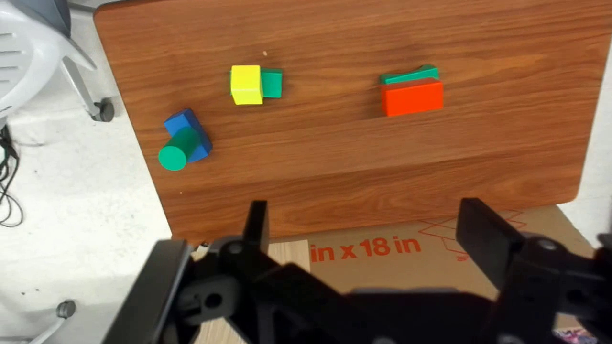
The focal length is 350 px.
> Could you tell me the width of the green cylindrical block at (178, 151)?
Maybe 2.8 centimetres.
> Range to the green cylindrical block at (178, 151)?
36.6 centimetres or so.
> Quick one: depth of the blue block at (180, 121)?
Looks like 41.6 centimetres.
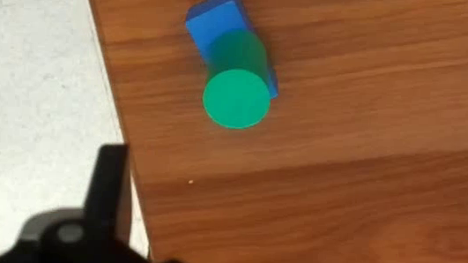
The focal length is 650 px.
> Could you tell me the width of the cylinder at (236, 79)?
Maybe 2.5 centimetres.
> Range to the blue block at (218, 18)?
33.6 centimetres or so.
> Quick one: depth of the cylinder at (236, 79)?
Looks like 28.0 centimetres.
